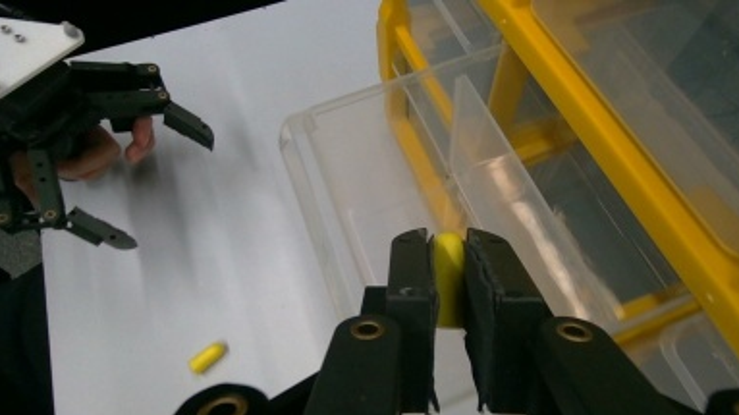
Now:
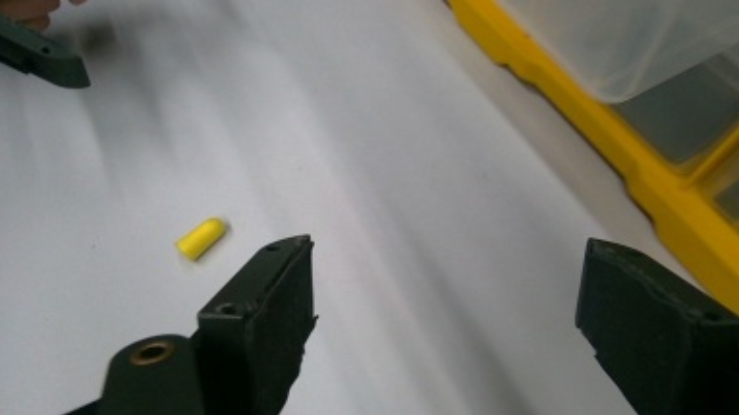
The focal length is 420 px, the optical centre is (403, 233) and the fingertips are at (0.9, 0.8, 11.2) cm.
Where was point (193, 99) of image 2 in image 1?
[213, 234]
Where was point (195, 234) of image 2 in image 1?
[202, 356]
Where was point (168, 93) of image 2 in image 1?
[195, 225]
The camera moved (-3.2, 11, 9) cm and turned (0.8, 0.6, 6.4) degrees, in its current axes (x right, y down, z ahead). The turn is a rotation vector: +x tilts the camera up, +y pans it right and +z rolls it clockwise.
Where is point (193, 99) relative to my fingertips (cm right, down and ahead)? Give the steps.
Match in image 1: (213, 234)
Lens distortion: small
With the camera's turn undone = (213, 234) rotated by (-0.8, -0.6, -6.4) degrees = (209, 261)
Disparity in y = 261 - 99 = 162 px
Pixels from centre = 261 - 233 = 28 px
Depth = (focal length * move down - pixels from centre * move ahead) / disparity = (420 * 11 - 28 * 9) / 162 = (4620 - 252) / 162 = 4368 / 162 = 27.0 cm
Right of the camera = (x - centre x) * depth / focal length = (193 - 403) * 27.0 / 420 = -13.5 cm
Down from the camera = (y - centre y) * depth / focal length = (99 - 233) * 27.0 / 420 = -8.6 cm
From the fingertips = (right, down, depth) - fingertips = (-13.5, -8.6, 27.0) - (0.9, 0.8, 11.2) = (-14.4, -9.4, 15.8) cm
Between the fingers? no
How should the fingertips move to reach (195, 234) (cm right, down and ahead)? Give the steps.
Match in image 1: (202, 356)
Lens distortion: small
With the camera's turn undone = (202, 356) rotated by (-0.8, -0.6, -6.4) degrees = (211, 385)
Disparity in y = 385 - 234 = 151 px
Pixels from centre = 385 - 233 = 152 px
Depth = (focal length * move down - pixels from centre * move ahead) / disparity = (420 * 11 - 152 * 9) / 151 = (4620 - 1368) / 151 = 3252 / 151 = 21.5 cm
Right of the camera = (x - centre x) * depth / focal length = (195 - 403) * 21.5 / 420 = -10.6 cm
Down from the camera = (y - centre y) * depth / focal length = (234 - 233) * 21.5 / 420 = 0.1 cm
From the fingertips = (right, down, depth) - fingertips = (-10.6, 0.1, 21.5) - (0.9, 0.8, 11.2) = (-11.5, -0.7, 10.3) cm
Between the fingers? no
